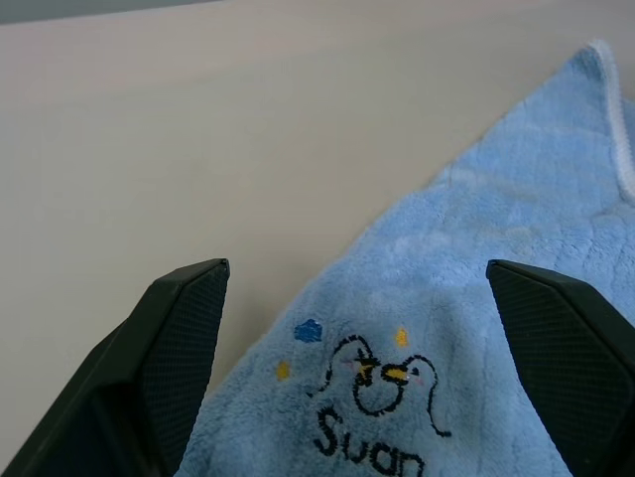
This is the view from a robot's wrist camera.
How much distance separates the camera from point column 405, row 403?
It's about 117 mm away.
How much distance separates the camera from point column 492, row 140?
It's about 224 mm away.
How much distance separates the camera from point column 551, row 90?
It's about 265 mm away.
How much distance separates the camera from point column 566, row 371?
It's about 71 mm away.
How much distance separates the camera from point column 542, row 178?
It's about 205 mm away.
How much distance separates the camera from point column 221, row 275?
It's about 99 mm away.
